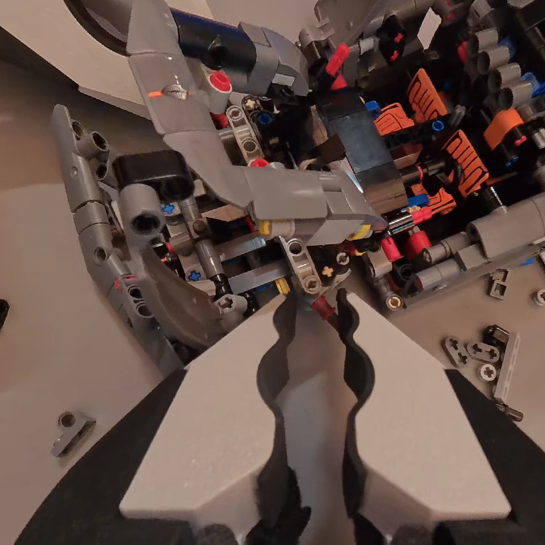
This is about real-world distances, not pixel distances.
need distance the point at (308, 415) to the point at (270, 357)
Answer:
6.8 cm.
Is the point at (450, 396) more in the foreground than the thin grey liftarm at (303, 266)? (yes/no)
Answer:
Yes.
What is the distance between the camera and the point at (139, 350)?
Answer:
16.3 cm.
